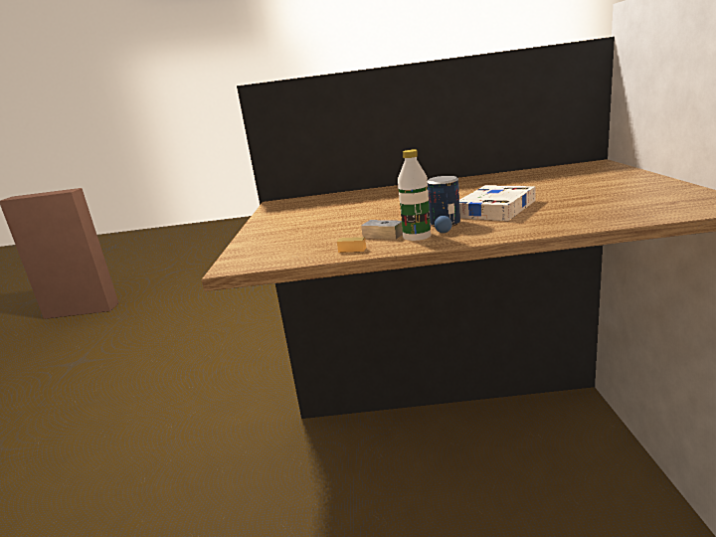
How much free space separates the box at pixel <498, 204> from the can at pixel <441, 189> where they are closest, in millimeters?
13 mm.

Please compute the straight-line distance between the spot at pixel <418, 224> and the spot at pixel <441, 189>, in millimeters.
112 mm.

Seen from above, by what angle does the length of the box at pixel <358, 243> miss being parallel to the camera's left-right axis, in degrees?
14 degrees.

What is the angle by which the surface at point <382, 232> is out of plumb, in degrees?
0 degrees.

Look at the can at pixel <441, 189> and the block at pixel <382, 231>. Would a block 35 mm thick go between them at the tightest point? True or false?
True.

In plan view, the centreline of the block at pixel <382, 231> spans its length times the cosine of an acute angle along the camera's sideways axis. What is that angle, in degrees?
29 degrees.

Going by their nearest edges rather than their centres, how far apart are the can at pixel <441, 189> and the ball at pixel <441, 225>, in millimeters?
19 mm.

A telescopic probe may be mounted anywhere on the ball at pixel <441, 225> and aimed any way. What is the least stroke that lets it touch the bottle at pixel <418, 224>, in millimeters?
10 mm.

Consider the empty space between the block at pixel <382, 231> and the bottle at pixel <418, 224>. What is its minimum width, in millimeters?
7 mm.

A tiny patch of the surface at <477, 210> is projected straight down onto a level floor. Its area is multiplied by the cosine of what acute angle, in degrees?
90 degrees.

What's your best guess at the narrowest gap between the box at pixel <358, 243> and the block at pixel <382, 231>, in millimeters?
68 mm.

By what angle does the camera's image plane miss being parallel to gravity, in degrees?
20 degrees.

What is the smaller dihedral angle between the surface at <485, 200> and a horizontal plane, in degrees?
2 degrees.

